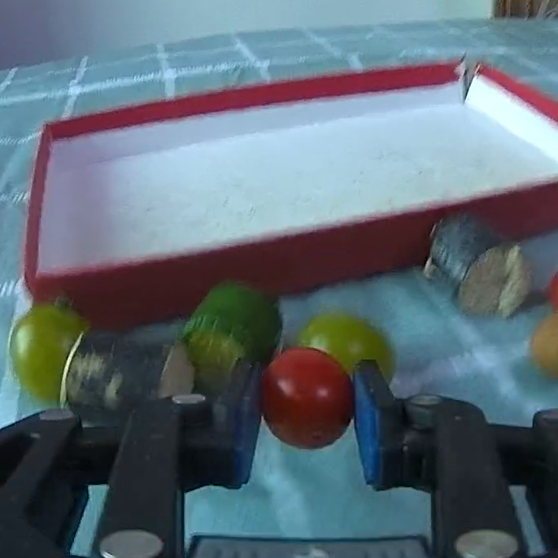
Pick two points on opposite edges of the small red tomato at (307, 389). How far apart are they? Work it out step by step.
True size ~ 2.4 cm
Opposite edges: (307, 348), (307, 448)
Size in pixels = 448 - 348 = 100 px
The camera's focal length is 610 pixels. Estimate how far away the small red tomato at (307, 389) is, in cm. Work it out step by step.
Depth = focal length * true size / size in pixels = 610 * 2.4 / 100 = 14.6 cm
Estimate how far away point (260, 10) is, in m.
1.180
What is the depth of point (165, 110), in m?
0.387
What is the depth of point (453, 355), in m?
0.223
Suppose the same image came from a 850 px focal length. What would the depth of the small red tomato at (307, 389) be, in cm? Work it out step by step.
Depth = focal length * true size / size in pixels = 850 * 2.4 / 100 = 20.4 cm
